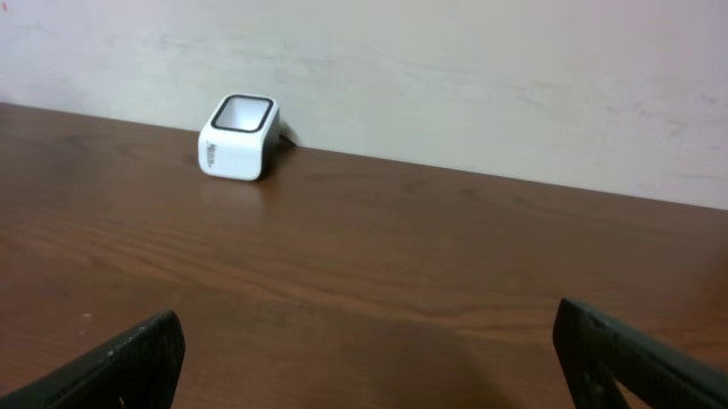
camera to the spot at (236,235) distance pls
Give it in inches.
Answer: Somewhere near 15.6 inches.
What is the depth value of the spot at (430,191)? Give it in inches.
Answer: The depth is 20.4 inches.
Which object lies further away from the lens, the spot at (478,135) or the spot at (249,368)?
Answer: That's the spot at (478,135).
Which one is deeper in the image, the spot at (346,275) or the spot at (423,101)?
Answer: The spot at (423,101) lies farther out.
